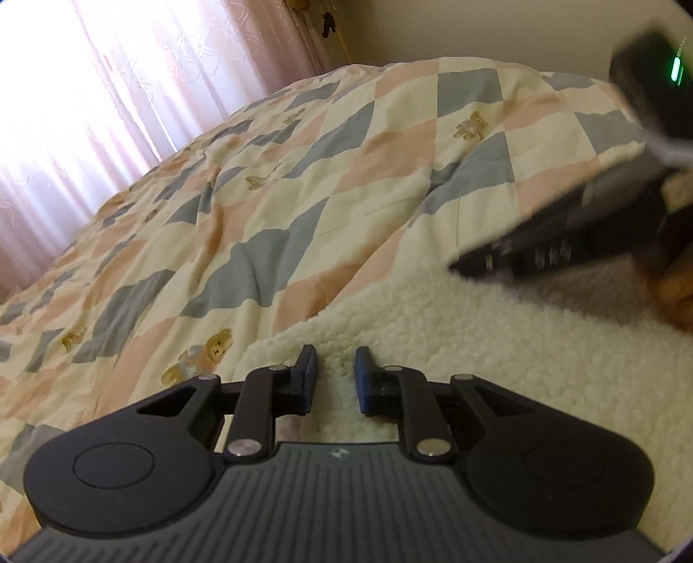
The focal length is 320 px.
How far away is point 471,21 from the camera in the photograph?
117.6cm

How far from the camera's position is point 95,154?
1.19 meters

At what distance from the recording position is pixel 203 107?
146.3 cm

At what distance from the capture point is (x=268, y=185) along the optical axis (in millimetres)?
492

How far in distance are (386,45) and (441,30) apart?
1.502ft

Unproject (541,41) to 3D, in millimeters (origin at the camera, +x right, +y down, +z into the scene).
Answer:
(956, -1118, 988)

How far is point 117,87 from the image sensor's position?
110.2 cm

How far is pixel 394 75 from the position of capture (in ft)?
1.85

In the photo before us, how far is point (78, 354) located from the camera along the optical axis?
36.5 cm

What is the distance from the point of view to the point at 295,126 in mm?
735

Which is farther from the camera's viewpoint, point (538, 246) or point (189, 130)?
point (189, 130)

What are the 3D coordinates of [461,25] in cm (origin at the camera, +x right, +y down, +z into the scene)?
(64.9, -134.3, 124.1)

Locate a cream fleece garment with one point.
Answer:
(433,328)

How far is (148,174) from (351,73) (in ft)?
2.42

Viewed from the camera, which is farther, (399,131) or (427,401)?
(399,131)

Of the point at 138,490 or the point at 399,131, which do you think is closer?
the point at 138,490

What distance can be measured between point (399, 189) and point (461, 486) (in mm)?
351

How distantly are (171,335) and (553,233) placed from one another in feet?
1.04
